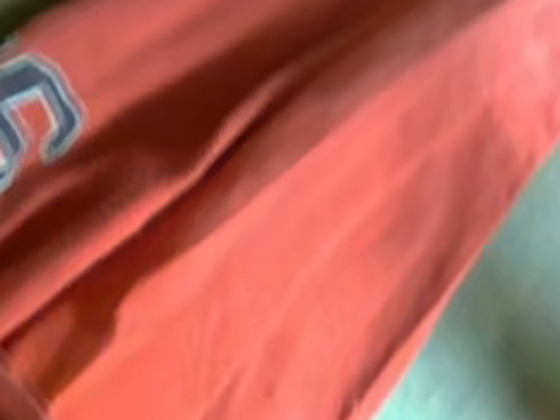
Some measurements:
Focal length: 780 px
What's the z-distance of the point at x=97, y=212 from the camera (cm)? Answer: 19.9 cm or so.
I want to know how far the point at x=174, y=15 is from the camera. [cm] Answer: 23.6 cm from the camera.
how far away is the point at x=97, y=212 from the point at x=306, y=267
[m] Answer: ~0.088 m
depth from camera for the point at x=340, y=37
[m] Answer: Approximately 0.273 m.
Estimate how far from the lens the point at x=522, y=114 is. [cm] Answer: Somewhere near 35.2 cm.
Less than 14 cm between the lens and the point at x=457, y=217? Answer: No
